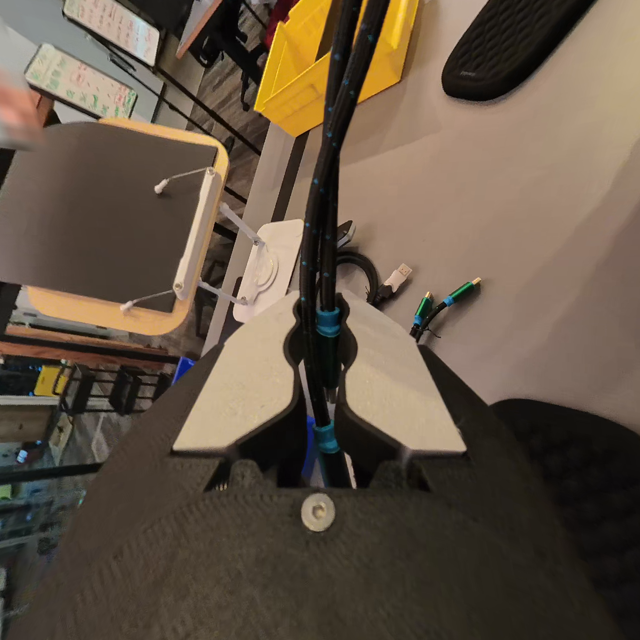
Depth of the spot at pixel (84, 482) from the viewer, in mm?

3338 mm.

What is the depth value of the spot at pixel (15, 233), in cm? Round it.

45 cm.

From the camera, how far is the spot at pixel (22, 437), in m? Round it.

4.53 m.

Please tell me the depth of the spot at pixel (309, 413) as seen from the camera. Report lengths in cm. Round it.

42 cm.

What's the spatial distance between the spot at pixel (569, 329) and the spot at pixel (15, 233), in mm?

763 mm.

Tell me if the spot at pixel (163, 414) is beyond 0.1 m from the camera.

No.

